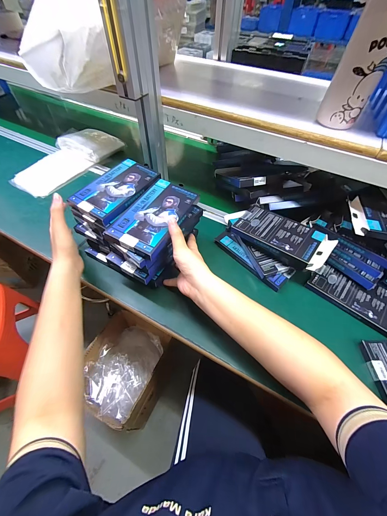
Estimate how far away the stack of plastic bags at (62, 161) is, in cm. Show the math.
Endpoints: (20, 189), (107, 133)
Actual span ≈ 32.1 cm
Apparent span = √((107 - 20)² + (189 - 133)²) = 103 px
Focal length ≈ 220 px
Distance from the camera = focal length × actual span / apparent span = 220 × 32.1 / 103 = 68.6 cm
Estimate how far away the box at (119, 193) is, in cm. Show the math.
Endpoints: (84, 220), (143, 165)
Actual span ≈ 15.9 cm
Apparent span = √((143 - 84)² + (220 - 165)²) = 81 px
Distance from the camera = focal length × actual span / apparent span = 220 × 15.9 / 81 = 43.2 cm
